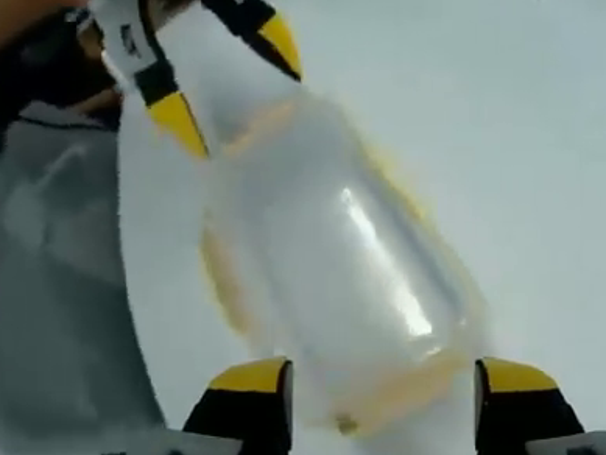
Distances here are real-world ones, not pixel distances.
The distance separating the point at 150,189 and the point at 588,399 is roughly 17.5 inches.
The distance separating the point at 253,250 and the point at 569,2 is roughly 18.7 inches.
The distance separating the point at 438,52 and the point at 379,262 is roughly 8.7 inches.
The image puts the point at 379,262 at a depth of 8.8 inches.
